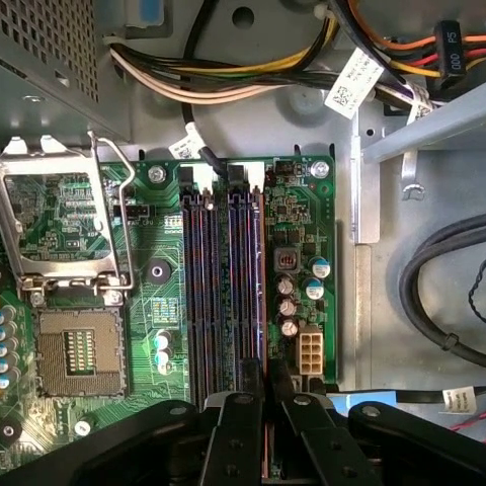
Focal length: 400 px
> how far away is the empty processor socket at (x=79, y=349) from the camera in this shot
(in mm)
Approximately 185 mm.
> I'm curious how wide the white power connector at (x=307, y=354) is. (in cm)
1.1 cm
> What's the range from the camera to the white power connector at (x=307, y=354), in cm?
17.6 cm.
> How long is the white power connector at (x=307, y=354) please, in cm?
Maybe 2.0 cm.
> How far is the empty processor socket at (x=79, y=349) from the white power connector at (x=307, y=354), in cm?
Looks like 10.5 cm.
